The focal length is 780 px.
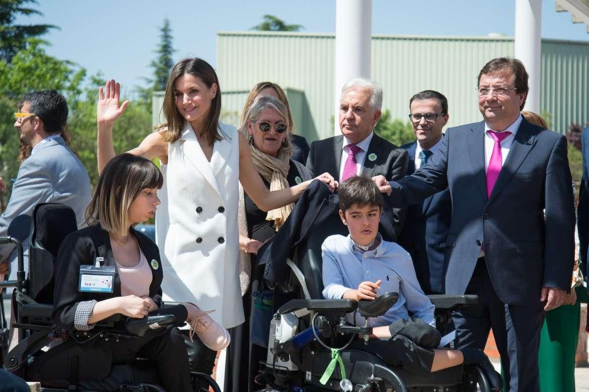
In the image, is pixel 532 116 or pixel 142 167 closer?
pixel 142 167

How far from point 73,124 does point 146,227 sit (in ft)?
85.7

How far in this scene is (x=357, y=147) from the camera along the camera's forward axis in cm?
423

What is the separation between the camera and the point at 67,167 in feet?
14.8

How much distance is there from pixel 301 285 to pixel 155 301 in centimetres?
75

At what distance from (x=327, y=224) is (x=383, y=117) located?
3393 cm

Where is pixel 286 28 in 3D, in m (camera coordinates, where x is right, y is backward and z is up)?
(-0.72, -71.75, 15.45)

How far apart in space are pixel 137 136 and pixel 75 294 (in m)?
41.6

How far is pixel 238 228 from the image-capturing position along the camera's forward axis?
411 centimetres

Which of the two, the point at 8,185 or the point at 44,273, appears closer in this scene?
the point at 44,273

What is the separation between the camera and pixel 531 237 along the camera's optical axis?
3.75 m

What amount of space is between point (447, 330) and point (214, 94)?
1.65 meters

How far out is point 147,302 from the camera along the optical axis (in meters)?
3.05

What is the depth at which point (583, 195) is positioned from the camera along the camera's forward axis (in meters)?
3.97

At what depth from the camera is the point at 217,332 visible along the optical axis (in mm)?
3373

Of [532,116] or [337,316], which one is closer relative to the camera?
[337,316]

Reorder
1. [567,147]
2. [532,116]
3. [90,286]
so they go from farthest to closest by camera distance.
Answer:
1. [532,116]
2. [567,147]
3. [90,286]

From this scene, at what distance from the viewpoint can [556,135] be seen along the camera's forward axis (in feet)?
12.5

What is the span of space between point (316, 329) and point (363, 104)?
4.44 feet

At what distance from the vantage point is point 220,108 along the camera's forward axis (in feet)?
12.5

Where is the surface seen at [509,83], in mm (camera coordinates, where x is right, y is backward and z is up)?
(1048, -3801, 548)

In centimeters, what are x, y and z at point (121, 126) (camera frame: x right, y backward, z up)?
(-956, -4294, 383)

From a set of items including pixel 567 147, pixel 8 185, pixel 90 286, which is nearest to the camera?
pixel 90 286
